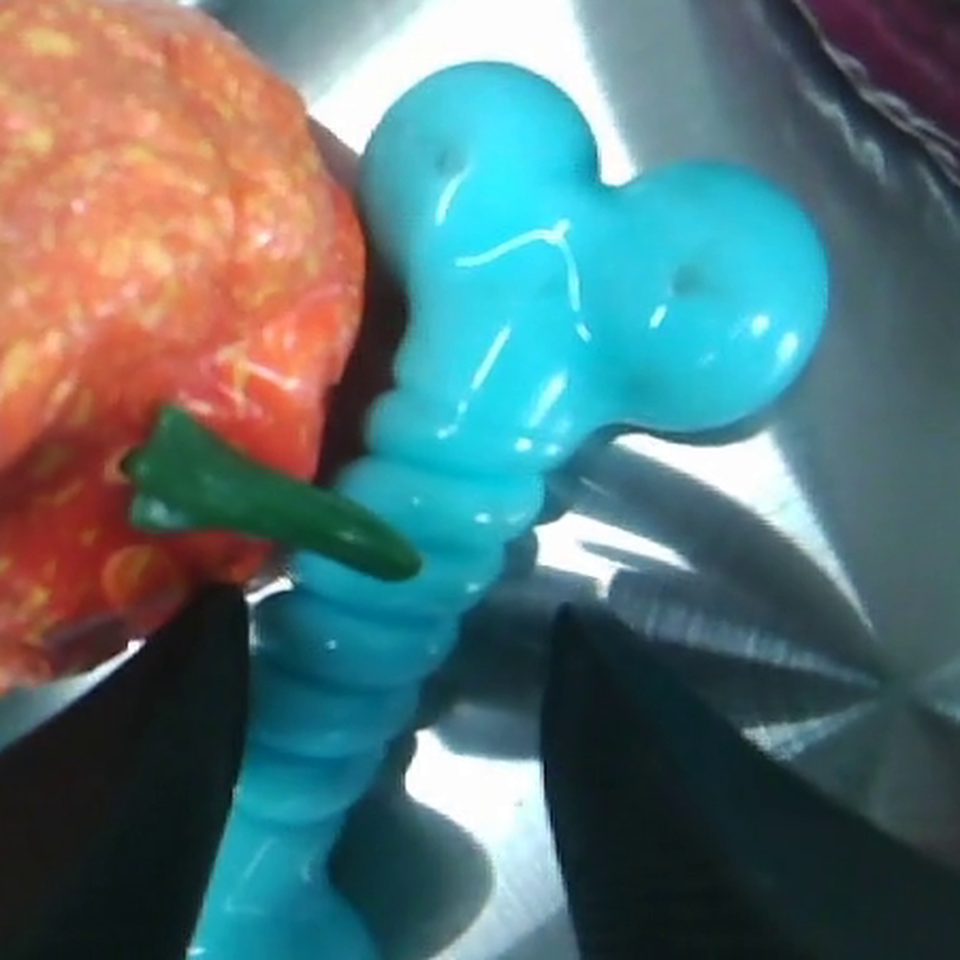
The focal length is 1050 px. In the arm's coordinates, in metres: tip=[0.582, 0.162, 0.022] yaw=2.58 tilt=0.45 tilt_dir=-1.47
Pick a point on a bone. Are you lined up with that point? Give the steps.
Bone: at (440, 491)
Spot straight below the gripper: (389, 703)
Error right in the picture ≈ 0.006 m
Error up in the picture ≈ 0.025 m
Picture right, in the arm's axes = (cos(yaw), sin(yaw)) = (cos(2.58), sin(2.58)) = (-0.846, 0.533)
Picture up, in the arm's axes = (-sin(yaw), cos(yaw)) = (-0.533, -0.846)
Move = error right × picture right + error up × picture up = 0.006 × (-0.846, 0.533) + 0.025 × (-0.533, -0.846) = (-0.018, -0.018) m
Target = tip + move = (0.582, 0.162) + (-0.018, -0.018) = (0.564, 0.144) m
Distance to move = √((-0.018)² + (-0.018)²) = 0.025 m
Lined up (within 0.02 m)? 0.025 ≥ 0.02, so no
